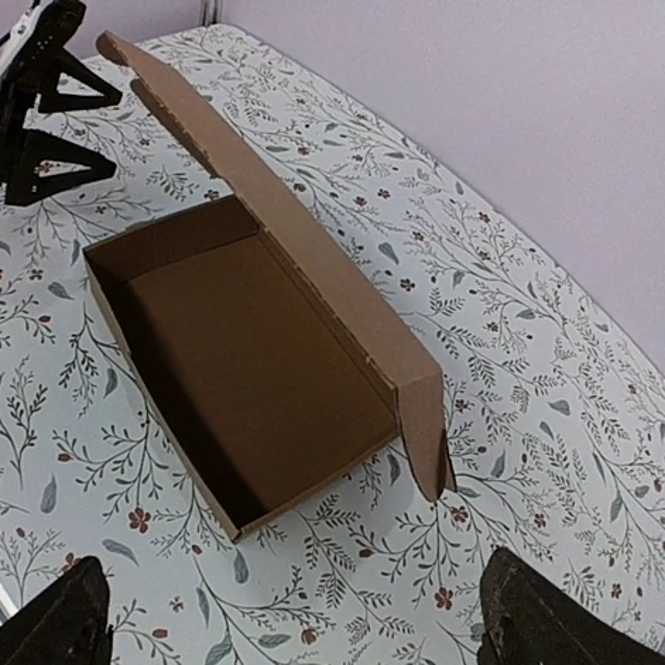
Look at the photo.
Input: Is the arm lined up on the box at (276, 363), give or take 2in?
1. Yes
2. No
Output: 2
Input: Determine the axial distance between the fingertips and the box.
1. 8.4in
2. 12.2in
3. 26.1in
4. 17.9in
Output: 2
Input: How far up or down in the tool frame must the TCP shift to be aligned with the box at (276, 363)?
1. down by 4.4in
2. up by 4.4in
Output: 1
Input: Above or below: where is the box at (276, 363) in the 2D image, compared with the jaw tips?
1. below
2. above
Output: 2
